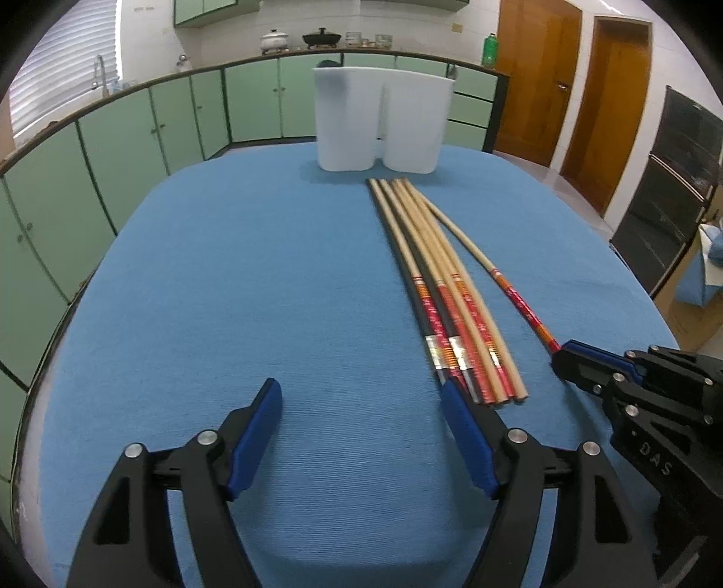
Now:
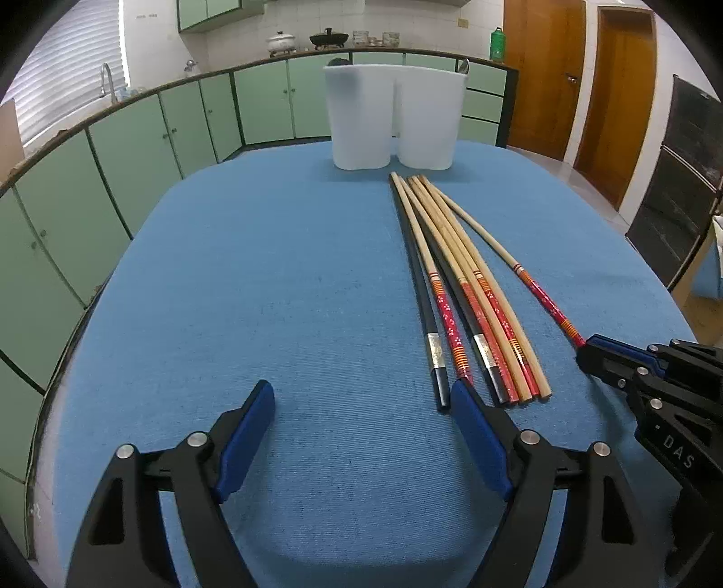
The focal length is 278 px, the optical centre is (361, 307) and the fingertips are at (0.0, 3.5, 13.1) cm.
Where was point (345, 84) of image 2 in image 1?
[333, 86]
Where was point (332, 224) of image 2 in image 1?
[315, 225]
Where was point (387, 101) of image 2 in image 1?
[374, 104]
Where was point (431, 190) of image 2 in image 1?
[413, 193]
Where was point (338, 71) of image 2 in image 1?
[327, 72]
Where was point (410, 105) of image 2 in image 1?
[397, 108]
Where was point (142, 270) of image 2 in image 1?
[127, 266]
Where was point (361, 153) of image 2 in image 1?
[346, 155]
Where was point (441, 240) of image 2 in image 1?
[420, 244]
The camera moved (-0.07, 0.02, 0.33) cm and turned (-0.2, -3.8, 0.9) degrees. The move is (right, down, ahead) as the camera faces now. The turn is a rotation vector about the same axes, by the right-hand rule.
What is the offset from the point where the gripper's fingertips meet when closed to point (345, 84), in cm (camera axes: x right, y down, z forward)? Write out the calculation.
Match in image 1: (333, 86)
Lens distortion: too large to triangulate
Estimated depth ≈ 20.1 cm
Right of the camera ≈ -1.5 cm
Down from the camera ≈ -21.2 cm
Offset = (right, down, depth) − fingertips = (-1.5, -21.2, 20.1) − (0.0, 3.5, 13.1) = (-1.5, -24.7, 7.0) cm
Is that point where the fingertips would close? no
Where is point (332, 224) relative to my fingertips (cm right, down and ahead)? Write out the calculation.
Match in image 1: (315, 225)
Lens distortion: small
Corrected for the turn = (315, 225) rotated by (0.2, 3.8, -0.9) degrees = (332, 225)
Parallax in y = 225 − 224 = 1 px, too small to triangulate
Estimated depth ≈ 21.2 cm
Right of the camera ≈ -2.2 cm
Down from the camera ≈ -6.6 cm
Offset = (right, down, depth) − fingertips = (-2.2, -6.6, 21.2) − (0.0, 3.5, 13.1) = (-2.2, -10.1, 8.1) cm
Is that point where the fingertips would close? no
